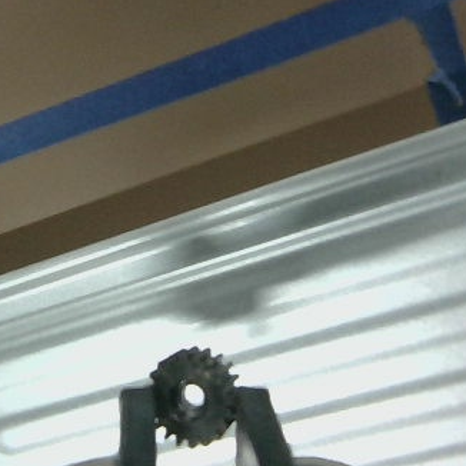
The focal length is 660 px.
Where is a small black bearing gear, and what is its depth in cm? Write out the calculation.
Position in the image: (192, 383)
Edges: (190, 349), (202, 443)
Size in the image = √((202 − 190)² + (443 − 349)²) = 95 px
Actual size ≈ 2.1 cm
Distance = focal length × actual size ÷ size in the image = 660 × 2.1 ÷ 95 = 14.6 cm
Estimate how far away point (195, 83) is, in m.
0.169
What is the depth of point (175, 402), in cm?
15.3
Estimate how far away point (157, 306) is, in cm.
18.0
